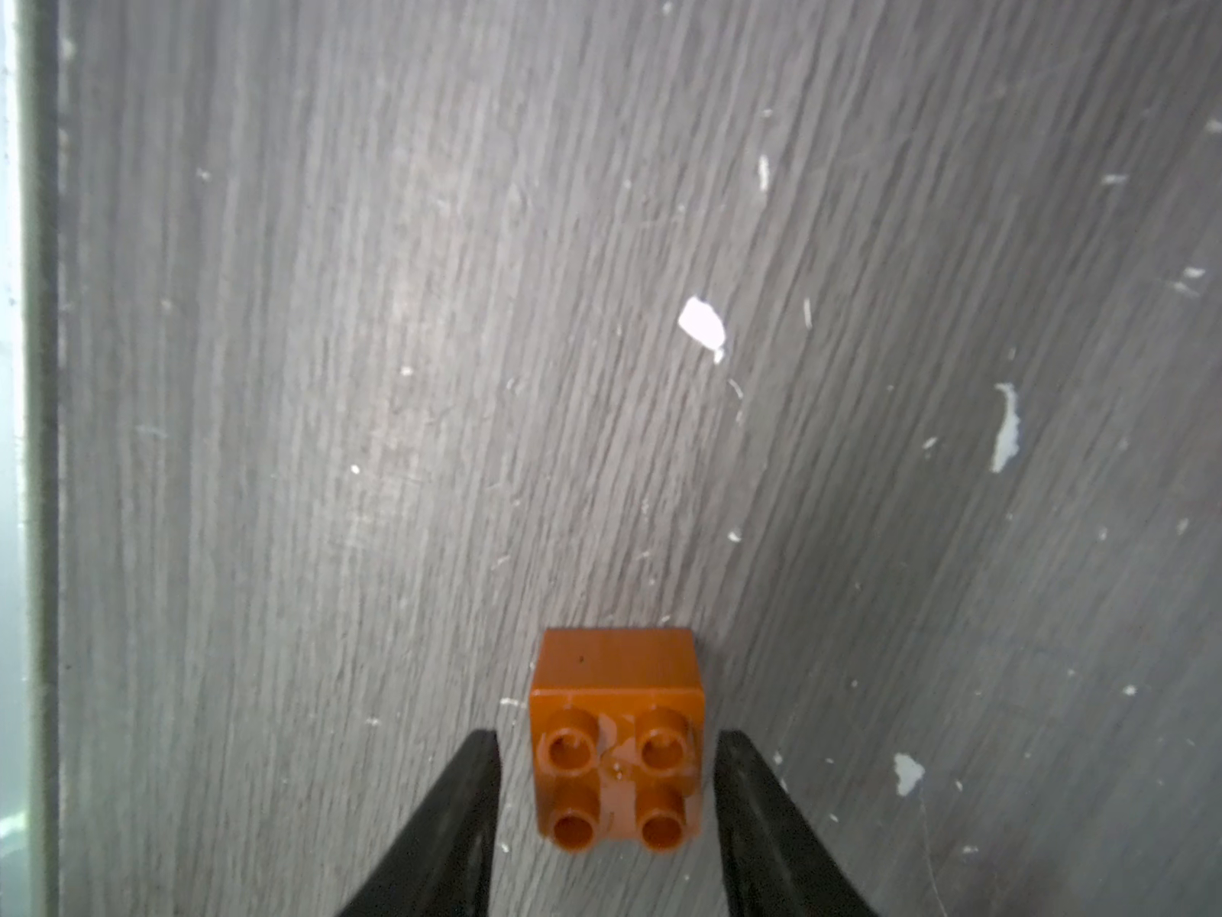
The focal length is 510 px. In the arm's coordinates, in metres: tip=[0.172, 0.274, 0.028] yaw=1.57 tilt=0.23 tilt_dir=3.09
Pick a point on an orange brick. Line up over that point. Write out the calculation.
Orange brick: at (618, 704)
Where the gripper would land: (629, 753)
Offset right in the picture ≈ -0.002 m
Offset up in the picture ≈ 0.013 m
Picture right, in the arm's axes = (cos(yaw), sin(yaw)) = (cos(1.57), sin(1.57)) = (0.001, 1.000)
Picture up, in the arm's axes = (-sin(yaw), cos(yaw)) = (-1.000, 0.001)
Move = offset right * picture right + offset up * picture up = -0.002 * (0.001, 1.000) + 0.013 * (-1.000, 0.001) = (-0.013, -0.002) m
Goal = tip + move = (0.172, 0.274) + (-0.013, -0.002) = (0.159, 0.272) m
Length of the move = sqrt((-0.013)^2 + (-0.002)^2) = 0.013 m
Lined up to begin with (within 0.02 m)? 0.013 < 0.02, so yes
